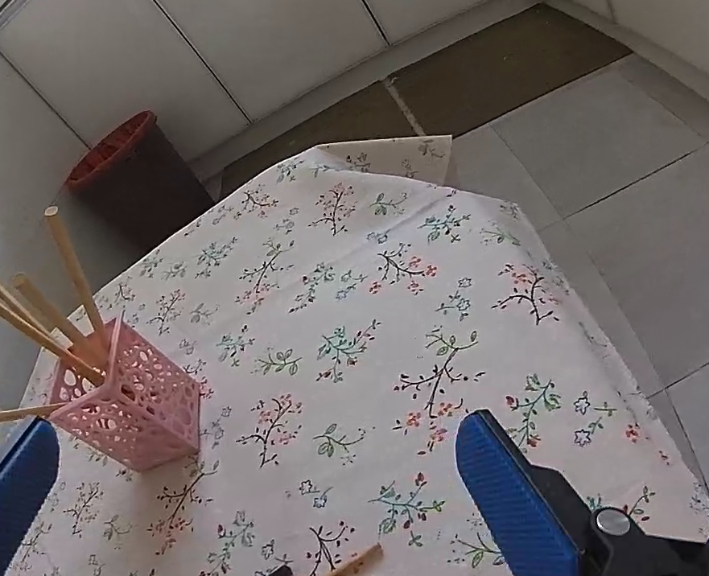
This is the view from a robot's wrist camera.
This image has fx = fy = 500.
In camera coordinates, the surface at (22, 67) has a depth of 954mm.
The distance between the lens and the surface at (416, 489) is 264mm.
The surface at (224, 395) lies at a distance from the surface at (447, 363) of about 181mm.
